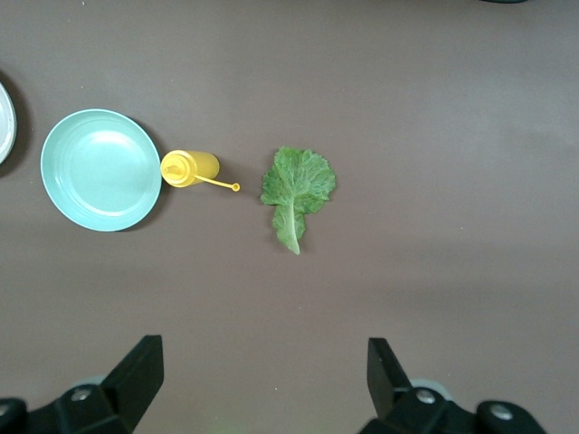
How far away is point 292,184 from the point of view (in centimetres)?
57.2

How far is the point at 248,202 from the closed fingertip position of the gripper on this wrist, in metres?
0.447

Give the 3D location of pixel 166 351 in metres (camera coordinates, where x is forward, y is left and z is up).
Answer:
(0.648, 0.234, -0.247)

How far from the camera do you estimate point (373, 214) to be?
1.960ft

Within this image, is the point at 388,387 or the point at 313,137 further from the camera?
the point at 313,137

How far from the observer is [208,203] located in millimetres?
599

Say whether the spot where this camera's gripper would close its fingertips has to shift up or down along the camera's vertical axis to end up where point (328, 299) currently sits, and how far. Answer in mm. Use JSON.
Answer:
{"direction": "down", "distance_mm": 85}

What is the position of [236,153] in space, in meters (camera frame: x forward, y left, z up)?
(0.583, 0.092, 0.109)

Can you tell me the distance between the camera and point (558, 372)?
643 mm

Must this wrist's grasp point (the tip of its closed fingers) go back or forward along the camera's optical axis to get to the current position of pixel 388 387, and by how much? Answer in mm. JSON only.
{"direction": "back", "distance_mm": 48}

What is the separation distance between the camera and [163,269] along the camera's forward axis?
62.0 centimetres

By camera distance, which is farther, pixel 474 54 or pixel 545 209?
pixel 545 209

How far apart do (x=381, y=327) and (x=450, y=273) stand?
0.510 ft

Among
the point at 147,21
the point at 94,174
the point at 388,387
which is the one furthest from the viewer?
the point at 94,174

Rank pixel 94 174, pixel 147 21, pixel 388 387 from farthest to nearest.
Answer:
pixel 94 174 > pixel 147 21 > pixel 388 387

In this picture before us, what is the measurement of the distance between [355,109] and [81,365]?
0.681 metres

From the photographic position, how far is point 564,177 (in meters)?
0.582

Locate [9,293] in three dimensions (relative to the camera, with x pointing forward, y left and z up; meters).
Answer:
(0.632, 0.515, -0.137)

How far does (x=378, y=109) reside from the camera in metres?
0.567

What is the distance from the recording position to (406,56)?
21.75 inches

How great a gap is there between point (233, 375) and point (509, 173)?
60.6 centimetres

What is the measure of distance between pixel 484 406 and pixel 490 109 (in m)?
0.584

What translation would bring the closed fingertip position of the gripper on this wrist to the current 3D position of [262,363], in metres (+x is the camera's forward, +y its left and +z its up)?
(0.485, 0.043, -0.211)

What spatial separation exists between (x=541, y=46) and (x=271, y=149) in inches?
17.96

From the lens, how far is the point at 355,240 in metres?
0.606
